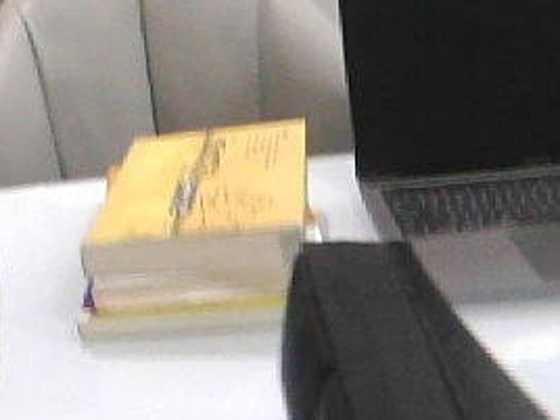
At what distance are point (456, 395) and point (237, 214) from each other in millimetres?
591

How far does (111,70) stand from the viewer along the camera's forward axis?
1.208 meters

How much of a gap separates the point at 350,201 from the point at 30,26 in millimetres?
506

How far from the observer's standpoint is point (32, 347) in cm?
67.4

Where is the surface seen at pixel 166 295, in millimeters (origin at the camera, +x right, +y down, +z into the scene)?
(-74, 56, 676)

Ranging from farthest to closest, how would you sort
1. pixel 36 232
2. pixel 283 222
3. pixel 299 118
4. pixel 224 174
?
pixel 299 118, pixel 36 232, pixel 224 174, pixel 283 222

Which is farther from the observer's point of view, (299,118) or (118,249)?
(299,118)

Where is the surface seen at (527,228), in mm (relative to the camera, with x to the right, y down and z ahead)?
(173, 11, 767)

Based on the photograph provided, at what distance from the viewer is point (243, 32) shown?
47.34 inches

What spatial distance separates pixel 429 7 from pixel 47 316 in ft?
1.296

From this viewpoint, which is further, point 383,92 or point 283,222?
point 383,92

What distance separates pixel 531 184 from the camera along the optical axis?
84.4cm

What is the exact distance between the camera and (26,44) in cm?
116.0

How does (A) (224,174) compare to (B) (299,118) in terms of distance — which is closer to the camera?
(A) (224,174)

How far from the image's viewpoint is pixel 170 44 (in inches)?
48.19

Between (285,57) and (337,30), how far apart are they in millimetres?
67

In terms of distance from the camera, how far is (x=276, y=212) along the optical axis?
676mm

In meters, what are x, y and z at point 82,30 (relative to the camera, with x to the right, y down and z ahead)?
(-0.233, -0.212, 1.190)

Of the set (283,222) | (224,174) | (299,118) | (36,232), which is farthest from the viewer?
(299,118)

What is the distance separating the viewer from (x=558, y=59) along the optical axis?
0.865 m

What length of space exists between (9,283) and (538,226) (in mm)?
386

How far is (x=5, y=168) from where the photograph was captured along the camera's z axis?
1.111 metres

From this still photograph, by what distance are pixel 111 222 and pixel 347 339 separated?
0.610 meters
